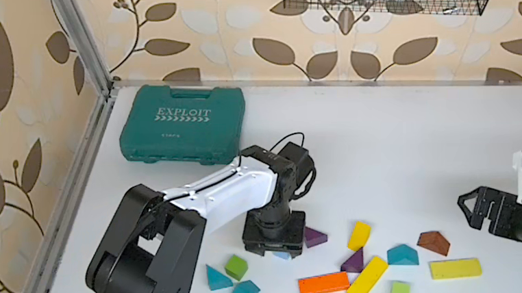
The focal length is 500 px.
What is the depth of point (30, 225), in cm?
97.9
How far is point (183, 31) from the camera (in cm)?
114.2
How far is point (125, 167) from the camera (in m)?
1.079
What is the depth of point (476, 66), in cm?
122.6
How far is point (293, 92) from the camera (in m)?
1.223
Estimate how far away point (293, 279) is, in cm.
91.5
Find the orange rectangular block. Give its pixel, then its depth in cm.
(320, 283), 90.8 cm
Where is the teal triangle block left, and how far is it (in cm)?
(216, 281), 89.6 cm
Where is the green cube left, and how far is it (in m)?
(236, 268), 0.925 m
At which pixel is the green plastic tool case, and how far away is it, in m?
(160, 123), 1.099 m
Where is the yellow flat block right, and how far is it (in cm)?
(457, 269), 92.8 cm
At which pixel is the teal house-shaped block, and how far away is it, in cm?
(399, 255), 94.4 cm
